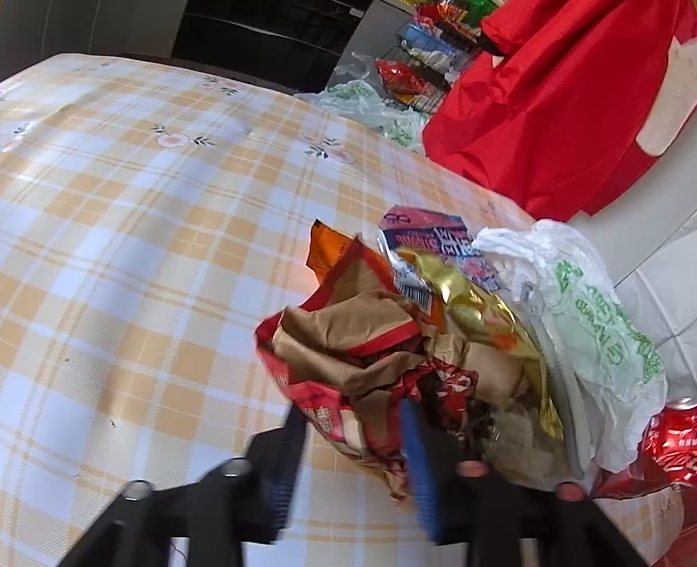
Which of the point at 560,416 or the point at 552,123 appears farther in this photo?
the point at 552,123

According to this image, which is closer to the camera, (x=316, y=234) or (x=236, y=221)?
(x=236, y=221)

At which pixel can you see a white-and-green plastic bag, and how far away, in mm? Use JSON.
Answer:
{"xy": [592, 326], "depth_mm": 191}

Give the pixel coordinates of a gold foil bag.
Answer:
(471, 303)

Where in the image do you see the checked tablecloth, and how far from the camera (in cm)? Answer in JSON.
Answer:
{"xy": [107, 259], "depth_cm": 15.9}

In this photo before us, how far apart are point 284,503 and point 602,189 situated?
2.056ft

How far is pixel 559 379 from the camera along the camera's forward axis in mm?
174

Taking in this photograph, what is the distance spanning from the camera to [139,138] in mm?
237

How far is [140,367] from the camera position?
5.28 inches

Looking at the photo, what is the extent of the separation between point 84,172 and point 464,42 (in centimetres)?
125.8

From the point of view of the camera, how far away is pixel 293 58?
1478 millimetres

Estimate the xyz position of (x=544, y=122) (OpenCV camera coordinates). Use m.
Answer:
(0.291, -0.251, 0.408)

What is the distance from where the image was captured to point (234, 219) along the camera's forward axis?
0.732ft

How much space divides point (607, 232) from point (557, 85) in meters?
0.352

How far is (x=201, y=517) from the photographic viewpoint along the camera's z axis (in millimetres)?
52

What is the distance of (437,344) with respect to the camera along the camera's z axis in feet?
0.459

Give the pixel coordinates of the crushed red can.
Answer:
[680,436]

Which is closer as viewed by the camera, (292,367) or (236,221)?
(292,367)

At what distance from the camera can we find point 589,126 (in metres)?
0.387

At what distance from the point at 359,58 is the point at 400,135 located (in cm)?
51.0

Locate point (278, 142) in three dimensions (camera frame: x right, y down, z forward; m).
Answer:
(-0.071, -0.144, 0.320)

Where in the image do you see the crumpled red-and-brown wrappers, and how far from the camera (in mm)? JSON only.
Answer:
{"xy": [355, 359], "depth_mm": 126}
